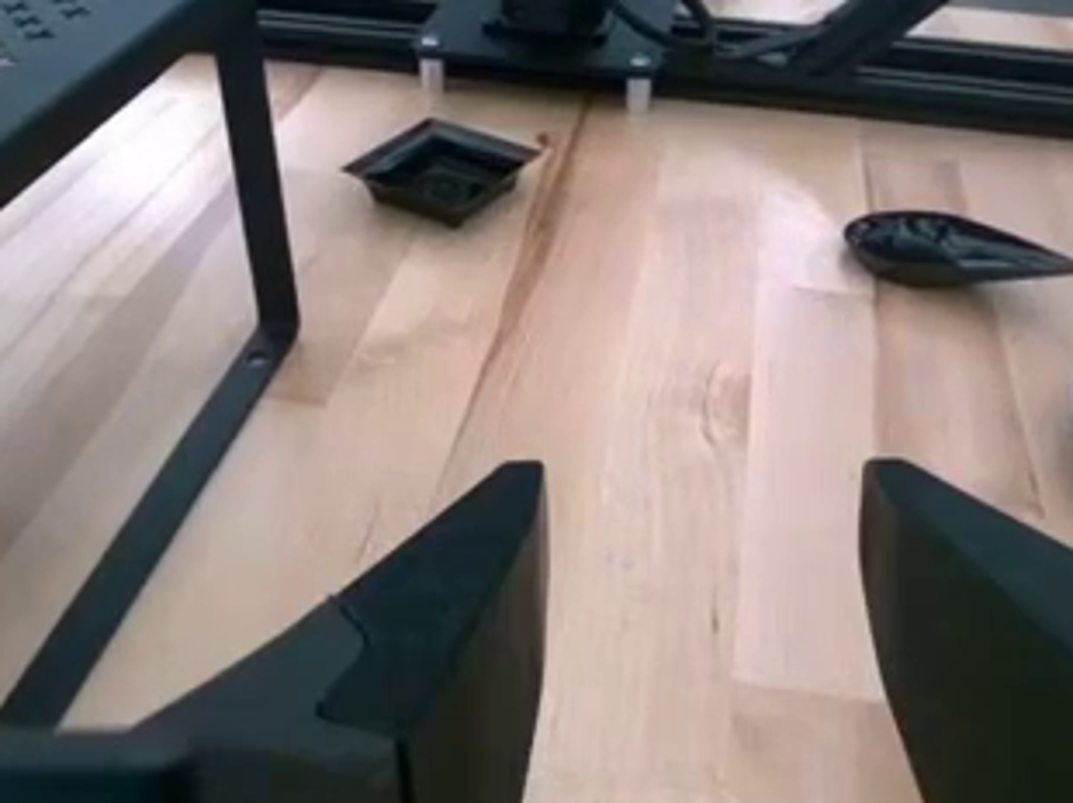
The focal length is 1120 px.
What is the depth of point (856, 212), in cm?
49.4
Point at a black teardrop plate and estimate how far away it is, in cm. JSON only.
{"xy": [922, 247], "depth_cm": 44.4}
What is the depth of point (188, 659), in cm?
28.6
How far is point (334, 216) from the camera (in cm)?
47.2
